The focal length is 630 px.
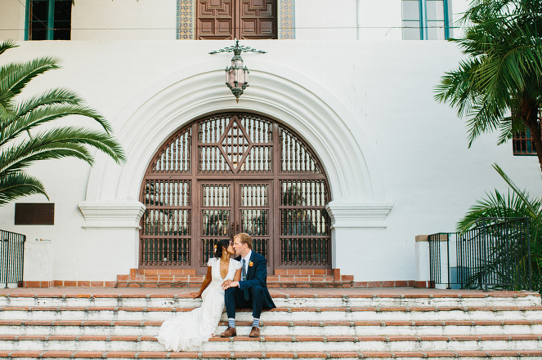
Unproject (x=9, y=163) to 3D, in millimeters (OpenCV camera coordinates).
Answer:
(-4331, -271, 10197)

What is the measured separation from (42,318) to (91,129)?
4.64 meters

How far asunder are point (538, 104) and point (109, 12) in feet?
26.2

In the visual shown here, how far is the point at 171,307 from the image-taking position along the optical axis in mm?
8003

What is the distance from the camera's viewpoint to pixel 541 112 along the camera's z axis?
11.9m

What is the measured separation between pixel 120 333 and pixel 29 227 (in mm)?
4770

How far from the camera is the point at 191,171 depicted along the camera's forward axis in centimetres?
1207

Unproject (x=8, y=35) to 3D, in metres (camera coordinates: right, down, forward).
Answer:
(-5.19, -2.86, 12.18)

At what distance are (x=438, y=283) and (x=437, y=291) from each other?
70.6 inches

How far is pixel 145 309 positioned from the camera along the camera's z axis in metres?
7.79

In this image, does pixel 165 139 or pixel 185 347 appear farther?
pixel 165 139

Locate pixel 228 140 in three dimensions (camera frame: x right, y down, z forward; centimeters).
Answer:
(-84, -76, 1227)

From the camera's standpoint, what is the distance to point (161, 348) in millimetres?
7054

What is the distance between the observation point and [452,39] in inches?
412

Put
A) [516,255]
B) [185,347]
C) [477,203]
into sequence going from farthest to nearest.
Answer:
[477,203]
[516,255]
[185,347]

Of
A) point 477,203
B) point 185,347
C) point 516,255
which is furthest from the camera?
point 477,203

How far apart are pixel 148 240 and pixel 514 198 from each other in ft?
22.3

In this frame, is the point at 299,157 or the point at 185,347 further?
the point at 299,157

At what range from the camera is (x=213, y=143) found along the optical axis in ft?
40.1

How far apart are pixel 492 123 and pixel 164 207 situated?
604 centimetres

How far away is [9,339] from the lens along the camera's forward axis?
23.4 feet

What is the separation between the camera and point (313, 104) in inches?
473

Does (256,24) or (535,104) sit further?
(256,24)
